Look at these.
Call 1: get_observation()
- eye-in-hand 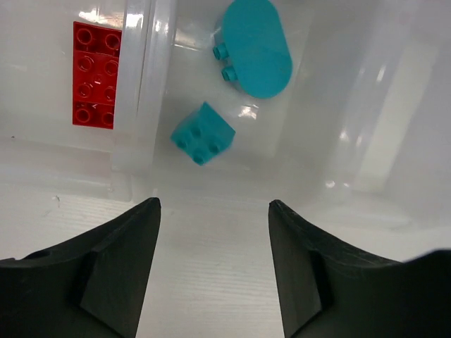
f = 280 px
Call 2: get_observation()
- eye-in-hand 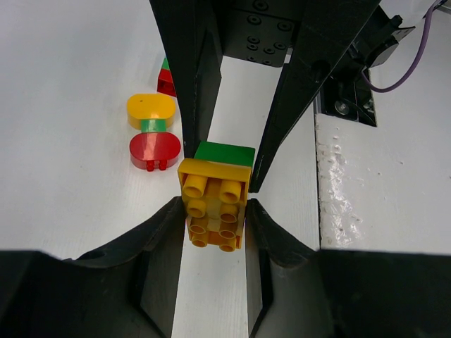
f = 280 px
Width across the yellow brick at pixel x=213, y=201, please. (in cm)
Approx. 2.9 centimeters

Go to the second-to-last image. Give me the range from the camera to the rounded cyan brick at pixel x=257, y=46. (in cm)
Approx. 17.0 centimeters

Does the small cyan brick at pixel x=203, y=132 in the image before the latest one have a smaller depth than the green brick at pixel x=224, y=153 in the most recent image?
No

